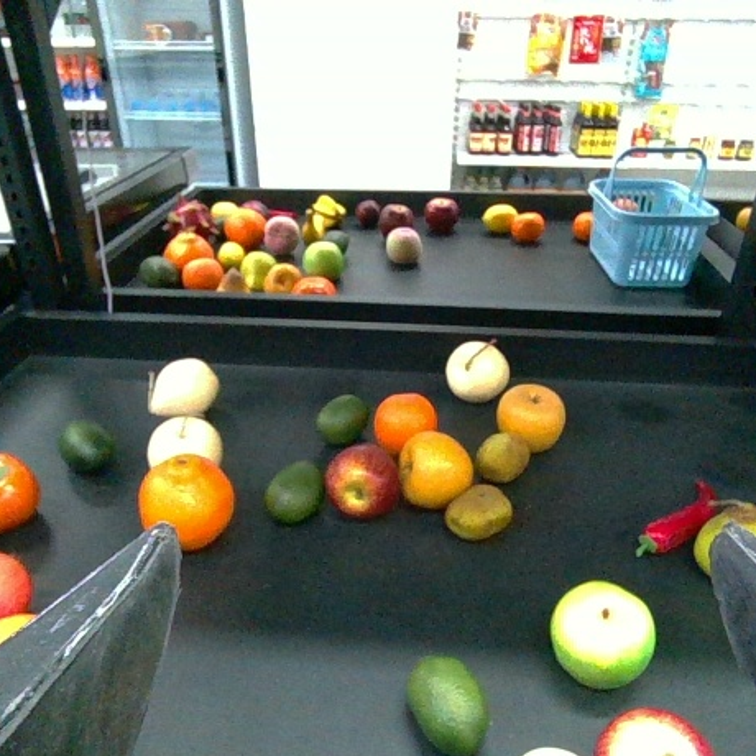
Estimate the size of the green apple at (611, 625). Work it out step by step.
Actual size ≈ 8.6 cm
Edge pixels: (567, 670), (639, 598)
Size in pixels = √((639 - 567)² + (670 - 598)²) = 102 px
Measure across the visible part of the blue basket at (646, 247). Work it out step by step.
Actual size ≈ 26.5 cm
Edge pixels: (594, 217), (717, 217)
Size in pixels = 717 - 594 = 123 px
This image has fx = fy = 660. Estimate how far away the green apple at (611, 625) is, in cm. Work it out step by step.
Distance from the camera = focal length · actual size / size in pixels = 660 · 8.6 / 102 = 55.6 cm
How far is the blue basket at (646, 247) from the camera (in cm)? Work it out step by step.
Distance from the camera = focal length · actual size / size in pixels = 660 · 26.5 / 123 = 142.2 cm
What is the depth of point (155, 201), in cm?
166.2
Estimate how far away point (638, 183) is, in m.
1.567
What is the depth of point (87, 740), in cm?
7.6
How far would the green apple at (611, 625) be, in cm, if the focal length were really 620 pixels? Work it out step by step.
Distance from the camera = focal length · actual size / size in pixels = 620 · 8.6 / 102 = 52.3 cm
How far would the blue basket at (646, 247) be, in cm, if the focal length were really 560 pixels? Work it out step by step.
Distance from the camera = focal length · actual size / size in pixels = 560 · 26.5 / 123 = 120.7 cm
